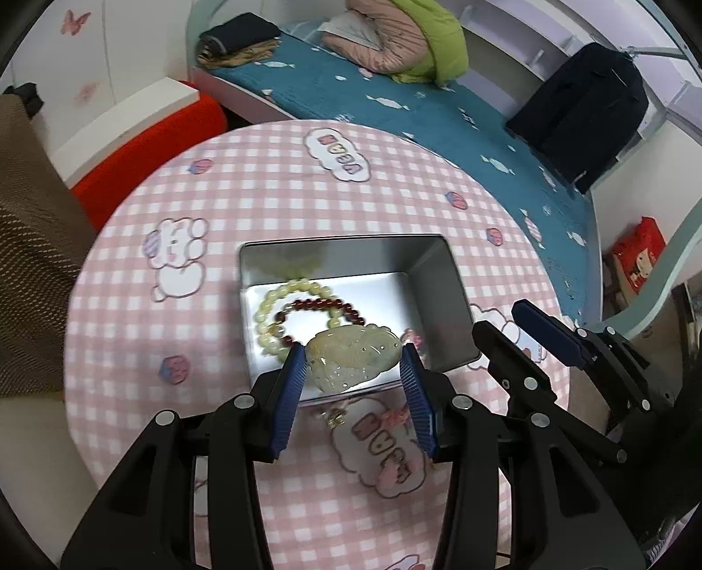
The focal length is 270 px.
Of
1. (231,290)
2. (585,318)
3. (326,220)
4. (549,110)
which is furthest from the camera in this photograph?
(549,110)

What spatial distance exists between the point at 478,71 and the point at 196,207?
5.653 feet

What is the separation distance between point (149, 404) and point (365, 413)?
0.167 meters

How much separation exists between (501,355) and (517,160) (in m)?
1.269

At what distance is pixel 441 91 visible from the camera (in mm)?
1083

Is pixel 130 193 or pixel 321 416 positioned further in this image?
pixel 130 193

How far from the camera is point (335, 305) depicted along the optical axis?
0.209 meters

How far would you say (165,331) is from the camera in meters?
0.173

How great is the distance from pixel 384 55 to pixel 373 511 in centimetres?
139.5

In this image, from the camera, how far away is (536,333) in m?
0.132

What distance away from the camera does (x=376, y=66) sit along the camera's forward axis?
3.047 feet

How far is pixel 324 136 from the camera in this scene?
0.966ft

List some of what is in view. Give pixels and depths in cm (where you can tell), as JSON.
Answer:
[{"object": "red stool", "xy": [148, 142], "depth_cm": 65.6}, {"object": "pale yellow bead bracelet", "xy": [275, 302]}, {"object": "pale carved jade pendant", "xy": [353, 360], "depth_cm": 11.1}, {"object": "silver metal tin", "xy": [435, 284], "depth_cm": 20.9}, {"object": "dark red bead bracelet", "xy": [317, 305]}, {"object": "pink checked cloth", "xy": [246, 182], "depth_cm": 24.2}]

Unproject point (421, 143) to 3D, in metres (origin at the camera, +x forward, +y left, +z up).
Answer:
(0.804, -0.234, 0.471)

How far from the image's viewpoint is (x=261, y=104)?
30.00 inches

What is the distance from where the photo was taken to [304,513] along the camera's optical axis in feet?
0.486

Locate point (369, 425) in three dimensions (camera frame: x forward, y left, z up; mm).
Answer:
(189, -14, -108)
